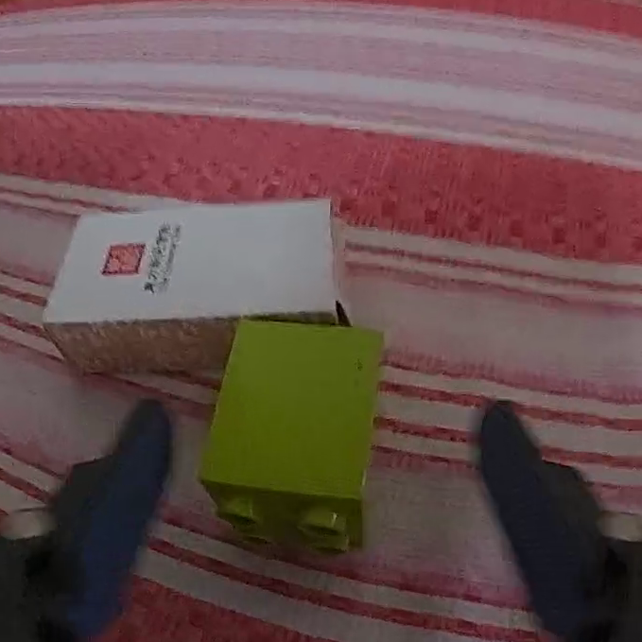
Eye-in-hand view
Q1. Which is narrower when measured in real life, the white carton at 149,292 or the lime-green plastic building block at 291,428?
A1. the lime-green plastic building block

Q2. which direction does the lime-green plastic building block at 291,428 need to be dragged to reach the white carton at 149,292, right or left?
A2. left

Q3. Relative to the lime-green plastic building block at 291,428, is the white carton at 149,292 up or down in the image?
A3. up

